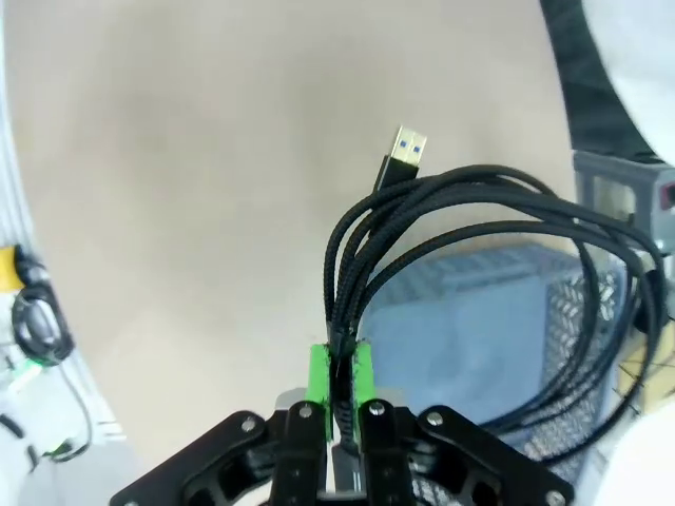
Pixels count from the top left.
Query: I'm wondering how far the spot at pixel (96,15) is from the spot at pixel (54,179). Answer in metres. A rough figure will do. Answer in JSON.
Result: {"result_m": 0.18}
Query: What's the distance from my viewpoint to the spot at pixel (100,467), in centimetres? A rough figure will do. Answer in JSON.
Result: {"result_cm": 60}
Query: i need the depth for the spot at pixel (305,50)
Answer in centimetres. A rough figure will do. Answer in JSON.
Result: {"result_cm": 30}
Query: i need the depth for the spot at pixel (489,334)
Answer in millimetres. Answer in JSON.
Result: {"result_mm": 382}
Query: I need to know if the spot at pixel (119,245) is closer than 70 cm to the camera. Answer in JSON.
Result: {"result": true}
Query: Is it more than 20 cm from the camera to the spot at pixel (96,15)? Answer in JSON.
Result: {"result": true}
